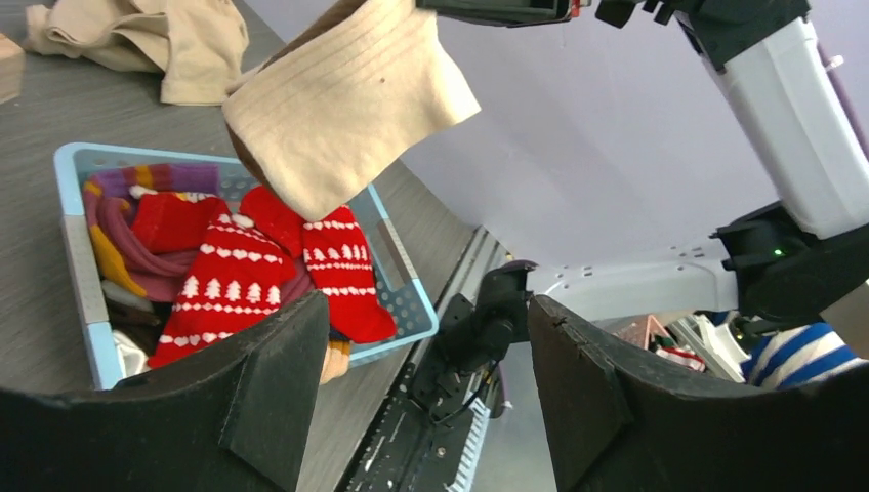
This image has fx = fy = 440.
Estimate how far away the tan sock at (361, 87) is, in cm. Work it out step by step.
Physical size ~ 12.2 cm
Opposite edges: (247, 166), (436, 36)
Size in the image = sqrt((436 - 247)**2 + (166 - 36)**2) = 229 px
Depth = focal length * physical size / size in the image = 440 * 12.2 / 229 = 23.4 cm
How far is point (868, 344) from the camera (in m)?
0.357
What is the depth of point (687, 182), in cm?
68.5
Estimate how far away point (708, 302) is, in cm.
40.5
